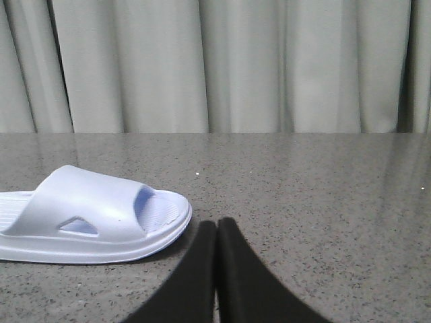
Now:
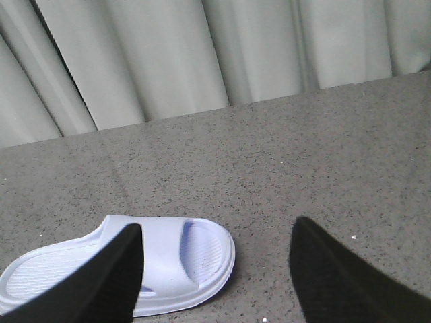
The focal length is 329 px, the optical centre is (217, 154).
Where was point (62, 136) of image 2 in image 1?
[36, 132]
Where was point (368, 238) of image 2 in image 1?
[326, 229]
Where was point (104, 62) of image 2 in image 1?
[99, 66]
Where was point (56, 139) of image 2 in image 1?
[28, 133]
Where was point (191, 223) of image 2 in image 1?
[151, 194]
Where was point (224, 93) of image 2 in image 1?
[206, 119]
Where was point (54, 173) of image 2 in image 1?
[17, 154]
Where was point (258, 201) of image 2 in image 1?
[222, 194]
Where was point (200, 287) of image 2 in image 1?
[148, 236]
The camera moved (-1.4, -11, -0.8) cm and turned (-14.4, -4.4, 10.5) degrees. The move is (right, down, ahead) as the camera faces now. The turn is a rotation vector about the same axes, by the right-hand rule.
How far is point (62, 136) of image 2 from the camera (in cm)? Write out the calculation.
In image 1: (36, 132)
Lens distortion: small
With the camera's turn undone = (36, 132) rotated by (14.4, 4.4, -10.5) degrees = (53, 81)
Parallax in y = 81 − 136 = -55 px
Pixels from centre = 81 − 154 = -73 px
Depth = (focal length × move down − pixels from centre × move ahead) ÷ parallax = (329 × (-11) − (-73) × (-0.8)) ÷ (-55) = (-3619 − 58.4) ÷ (-55) = -3677.4 ÷ (-55) = 66.9 cm
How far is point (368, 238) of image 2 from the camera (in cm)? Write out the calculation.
In image 1: (326, 229)
Lens distortion: small
With the camera's turn undone = (326, 229) rotated by (14.4, 4.4, -10.5) degrees = (357, 123)
Parallax in y = 123 − 238 = -115 px
Pixels from centre = 123 − 154 = -31 px
Depth = (focal length × move down − pixels from centre × move ahead) ÷ parallax = (329 × (-11) − (-31) × (-0.8)) ÷ (-115) = (-3619 − 24.8) ÷ (-115) = -3643.8 ÷ (-115) = 31.7 cm
